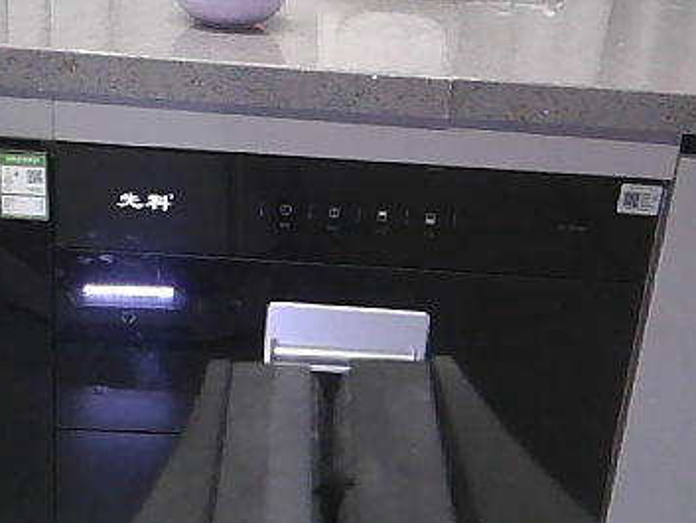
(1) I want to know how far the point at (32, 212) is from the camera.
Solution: 93.0 cm
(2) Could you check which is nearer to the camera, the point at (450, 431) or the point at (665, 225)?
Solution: the point at (450, 431)
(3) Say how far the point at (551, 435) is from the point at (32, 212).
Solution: 58.0 cm
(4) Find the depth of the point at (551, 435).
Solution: 106.1 cm
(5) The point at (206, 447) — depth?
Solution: 9.8 cm
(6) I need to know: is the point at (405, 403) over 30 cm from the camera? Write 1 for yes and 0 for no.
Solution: 0
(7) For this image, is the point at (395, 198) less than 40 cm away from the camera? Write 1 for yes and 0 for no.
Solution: 0
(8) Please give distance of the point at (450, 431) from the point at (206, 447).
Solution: 2.4 cm
